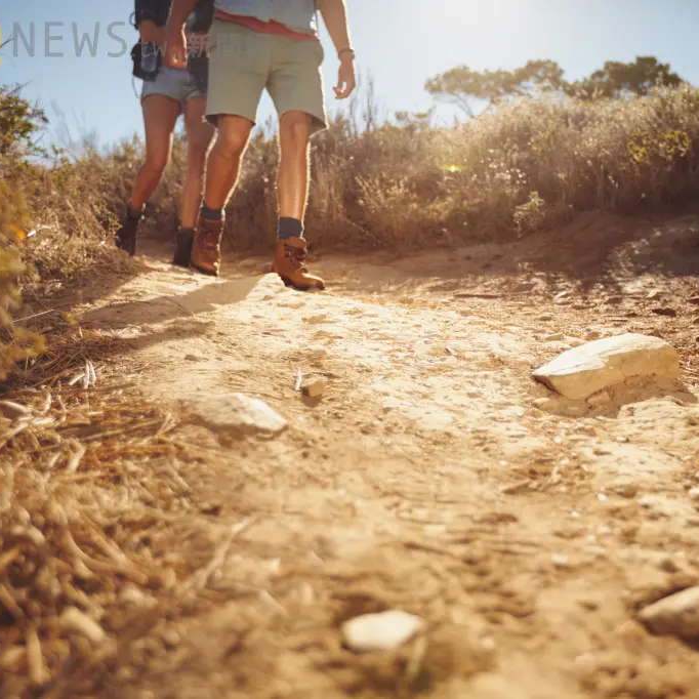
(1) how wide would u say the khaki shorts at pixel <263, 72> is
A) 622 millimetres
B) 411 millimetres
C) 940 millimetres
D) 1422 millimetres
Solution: B
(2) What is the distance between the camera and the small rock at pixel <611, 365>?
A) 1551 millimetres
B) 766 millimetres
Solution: A
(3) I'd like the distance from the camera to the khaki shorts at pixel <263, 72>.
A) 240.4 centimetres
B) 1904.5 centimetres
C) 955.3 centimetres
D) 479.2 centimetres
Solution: A
